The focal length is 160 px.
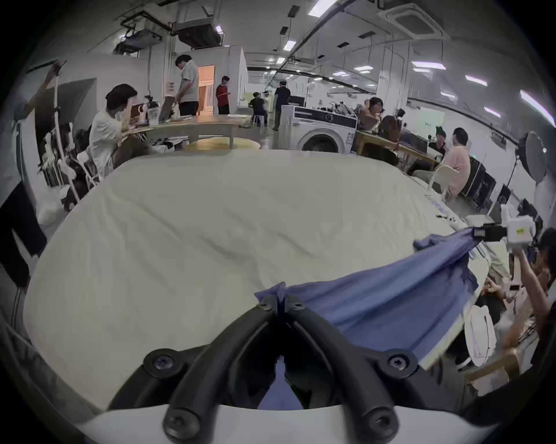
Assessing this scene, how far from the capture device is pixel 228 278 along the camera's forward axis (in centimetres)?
26.3

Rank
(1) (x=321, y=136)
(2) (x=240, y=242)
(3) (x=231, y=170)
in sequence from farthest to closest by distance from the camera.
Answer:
(1) (x=321, y=136), (3) (x=231, y=170), (2) (x=240, y=242)

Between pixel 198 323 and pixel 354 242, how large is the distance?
0.36 m

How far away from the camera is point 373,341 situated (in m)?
0.17

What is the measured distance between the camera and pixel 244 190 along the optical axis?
1.639ft

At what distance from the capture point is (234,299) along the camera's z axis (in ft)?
0.77

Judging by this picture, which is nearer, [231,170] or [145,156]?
[231,170]

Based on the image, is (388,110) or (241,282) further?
(388,110)

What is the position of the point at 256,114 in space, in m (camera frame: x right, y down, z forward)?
(-0.751, -3.737, 4.870)

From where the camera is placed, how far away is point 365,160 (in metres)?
1.04

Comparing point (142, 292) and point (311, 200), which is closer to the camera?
point (142, 292)

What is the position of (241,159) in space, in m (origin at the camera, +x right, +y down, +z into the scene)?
(-0.178, -0.303, 0.743)

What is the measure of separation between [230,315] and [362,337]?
0.631 feet

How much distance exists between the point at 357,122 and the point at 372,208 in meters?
1.40

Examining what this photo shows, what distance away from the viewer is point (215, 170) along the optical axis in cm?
60.7

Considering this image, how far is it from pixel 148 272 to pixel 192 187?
12.90 inches

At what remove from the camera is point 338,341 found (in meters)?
0.07

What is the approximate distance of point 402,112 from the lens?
276.0 cm

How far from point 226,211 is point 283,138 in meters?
1.18

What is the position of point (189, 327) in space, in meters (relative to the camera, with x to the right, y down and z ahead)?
(-0.129, 0.153, 0.187)

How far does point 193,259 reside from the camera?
0.28 meters

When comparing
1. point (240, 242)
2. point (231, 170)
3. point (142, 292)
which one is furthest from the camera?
point (231, 170)

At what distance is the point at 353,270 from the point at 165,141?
3.11 metres
